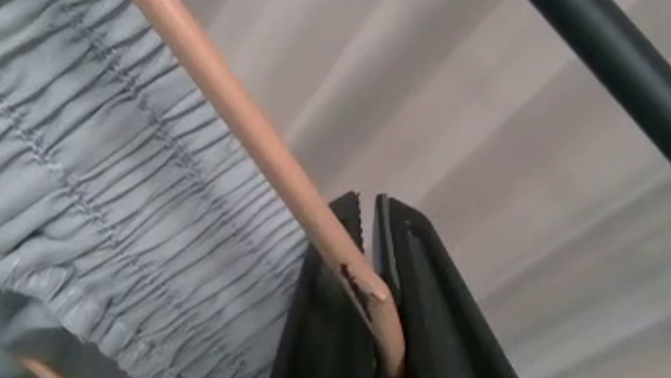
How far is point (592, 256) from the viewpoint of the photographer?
990 millimetres

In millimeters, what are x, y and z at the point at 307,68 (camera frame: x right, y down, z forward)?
(-55, -226, 1207)

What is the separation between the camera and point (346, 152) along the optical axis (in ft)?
3.994

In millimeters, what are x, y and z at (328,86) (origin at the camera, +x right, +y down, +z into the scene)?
(-14, -189, 1178)

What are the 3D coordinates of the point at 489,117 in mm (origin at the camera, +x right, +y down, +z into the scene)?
(248, -115, 1033)

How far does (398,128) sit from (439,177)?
4.58 inches

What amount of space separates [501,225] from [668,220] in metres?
0.260

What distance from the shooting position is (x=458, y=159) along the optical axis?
3.560 ft

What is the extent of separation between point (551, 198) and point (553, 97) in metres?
0.160

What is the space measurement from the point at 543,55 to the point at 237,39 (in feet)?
2.035

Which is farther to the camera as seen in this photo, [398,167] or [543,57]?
[398,167]

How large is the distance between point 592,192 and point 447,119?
26.4cm

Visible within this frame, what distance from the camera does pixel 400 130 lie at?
1.149 metres

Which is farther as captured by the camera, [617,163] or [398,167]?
[398,167]

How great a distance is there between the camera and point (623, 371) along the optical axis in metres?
1.013

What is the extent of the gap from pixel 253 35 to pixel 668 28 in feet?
2.433

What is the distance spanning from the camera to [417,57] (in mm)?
1068

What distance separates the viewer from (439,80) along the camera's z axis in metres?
1.074

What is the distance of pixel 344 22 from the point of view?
1132 mm

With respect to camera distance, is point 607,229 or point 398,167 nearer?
point 607,229

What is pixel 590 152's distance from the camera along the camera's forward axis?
3.137ft
